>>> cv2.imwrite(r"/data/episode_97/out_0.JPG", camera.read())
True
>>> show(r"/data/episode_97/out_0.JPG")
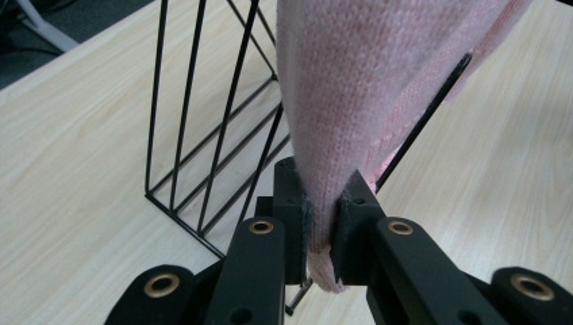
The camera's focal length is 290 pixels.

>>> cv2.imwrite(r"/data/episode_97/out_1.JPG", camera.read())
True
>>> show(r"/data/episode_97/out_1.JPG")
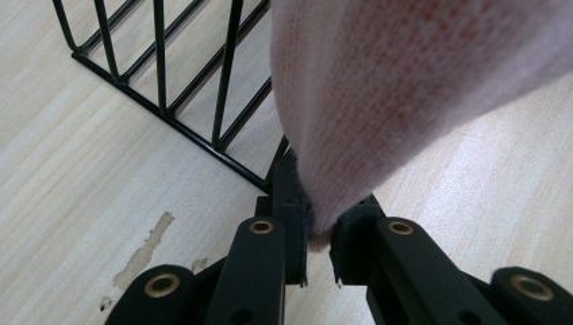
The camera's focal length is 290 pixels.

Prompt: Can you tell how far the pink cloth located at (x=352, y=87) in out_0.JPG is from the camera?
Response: 6.4cm.

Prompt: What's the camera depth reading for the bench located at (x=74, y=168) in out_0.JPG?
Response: 28.1cm.

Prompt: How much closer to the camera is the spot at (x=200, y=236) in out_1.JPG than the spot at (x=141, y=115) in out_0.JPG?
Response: 17.4cm.

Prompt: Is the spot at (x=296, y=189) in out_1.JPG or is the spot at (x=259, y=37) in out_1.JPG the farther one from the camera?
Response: The spot at (x=259, y=37) in out_1.JPG.

